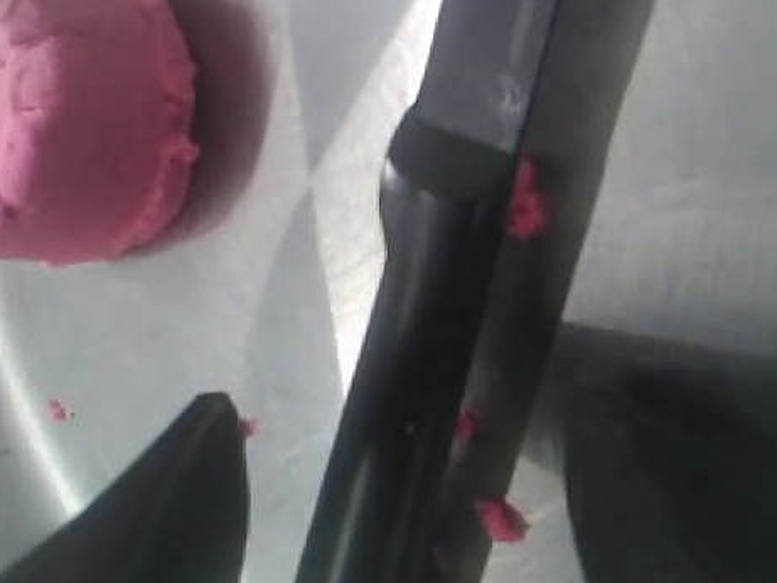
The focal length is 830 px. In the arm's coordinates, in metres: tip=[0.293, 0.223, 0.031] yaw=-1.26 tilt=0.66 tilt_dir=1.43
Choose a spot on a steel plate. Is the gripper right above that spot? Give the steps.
Steel plate: pixel (755, 103)
Spot straight below the gripper: (392, 502)
Error right in the image ≈ 0.041 m
Error up in the image ≈ 0.057 m
Image right, in the arm's axes = (cos(yaw), sin(yaw)) = (cos(-1.26), sin(-1.26)) = (0.306, -0.952)
Image up, in the arm's axes = (-sin(yaw), cos(yaw)) = (0.952, 0.306)
Move = error right × image right + error up × image up = 0.041 × (0.306, -0.952) + 0.057 × (0.952, 0.306) = (0.067, -0.022) m
Target = tip + move = (0.293, 0.223) + (0.067, -0.022) = (0.360, 0.201) m
Distance to move = √(0.067² + (-0.022)²) = 0.071 m
Lined up (within 0.02 m)? 0.071 ≥ 0.02, so no
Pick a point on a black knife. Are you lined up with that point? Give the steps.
Black knife: pixel (434, 307)
Spot straight below the gripper: (392, 502)
Error right in the image ≈ 0.009 m
Error up in the image ≈ 0.030 m
Image right, in the arm's axes = (cos(yaw), sin(yaw)) = (cos(-1.26), sin(-1.26)) = (0.306, -0.952)
Image up, in the arm's axes = (-sin(yaw), cos(yaw)) = (0.952, 0.306)
Move = error right × image right + error up × image up = 0.009 × (0.306, -0.952) + 0.030 × (0.952, 0.306) = (0.031, 0.001) m
Target = tip + move = (0.293, 0.223) + (0.031, 0.001) = (0.324, 0.224) m
Distance to move = √(0.031² + 0.001²) = 0.031 m
Lined up (within 0.02 m)? 0.031 ≥ 0.02, so no
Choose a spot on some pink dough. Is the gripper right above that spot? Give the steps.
Pink dough: pixel (22, 85)
Spot straight below the gripper: (392, 502)
Error right in the image ≈ -0.062 m
Error up in the image ≈ 0.061 m
Image right, in the arm's axes = (cos(yaw), sin(yaw)) = (cos(-1.26), sin(-1.26)) = (0.306, -0.952)
Image up, in the arm's axes = (-sin(yaw), cos(yaw)) = (0.952, 0.306)
Move = error right × image right + error up × image up = -0.062 × (0.306, -0.952) + 0.061 × (0.952, 0.306) = (0.039, 0.078) m
Target = tip + move = (0.293, 0.223) + (0.039, 0.078) = (0.332, 0.301) m
Distance to move = √(0.039² + 0.078²) = 0.087 m
Lined up (within 0.02 m)? 0.087 ≥ 0.02, so no
